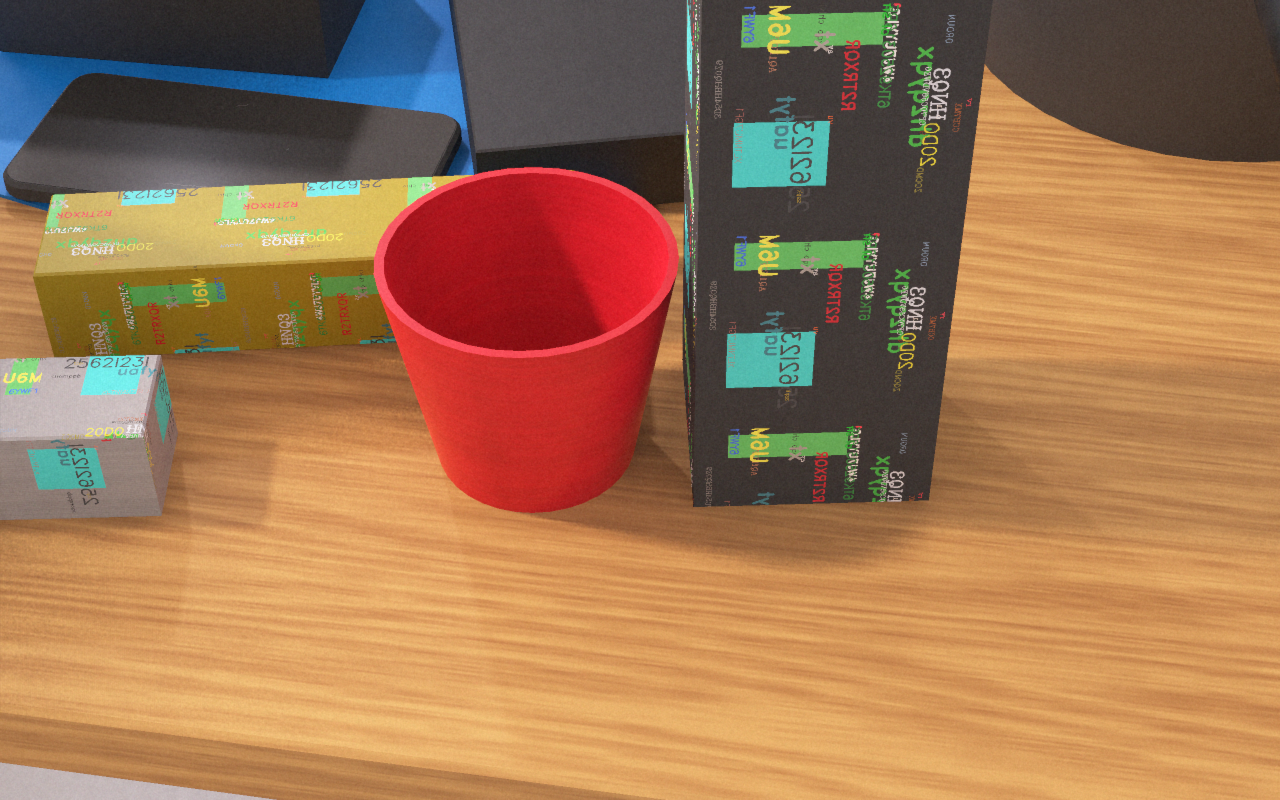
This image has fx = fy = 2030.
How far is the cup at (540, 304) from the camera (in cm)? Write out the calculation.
Real span ≈ 10.6 cm
Edges: (492, 171), (608, 488)
Span in the image = √((608 − 492)² + (488 − 171)²) = 338 px
Depth = focal length × real span / span in the image = 2030 × 10.6 / 338 = 63.7 cm
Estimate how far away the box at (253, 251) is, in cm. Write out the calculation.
Real span ≈ 5.6 cm
Edges: (250, 185), (258, 348)
Span in the image = √((258 − 250)² + (348 − 185)²) = 163 px
Depth = focal length × real span / span in the image = 2030 × 5.6 / 163 = 69.7 cm
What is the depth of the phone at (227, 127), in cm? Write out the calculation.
Real span ≈ 15.4 cm
Edges: (26, 141), (435, 113)
Span in the image = √((435 − 26)² + (141 − 113)²) = 410 px
Depth = focal length × real span / span in the image = 2030 × 15.4 / 410 = 76.2 cm
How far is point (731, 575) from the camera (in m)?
0.615
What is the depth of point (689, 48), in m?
0.581
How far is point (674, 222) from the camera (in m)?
0.744
